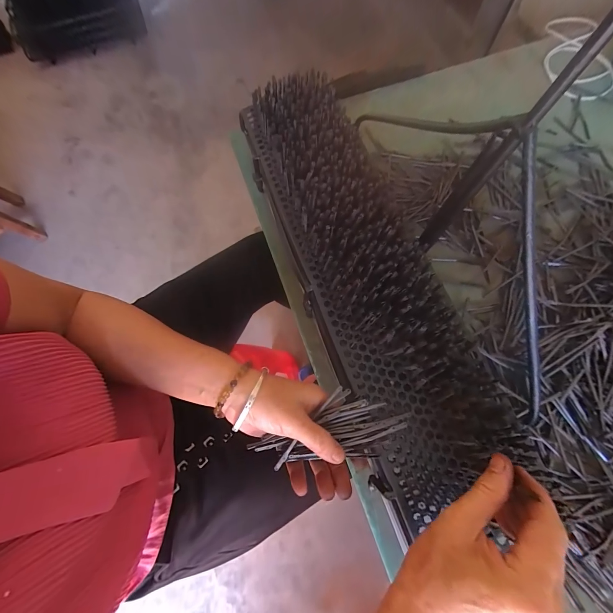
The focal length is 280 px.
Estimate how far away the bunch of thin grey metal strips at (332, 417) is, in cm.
26.9
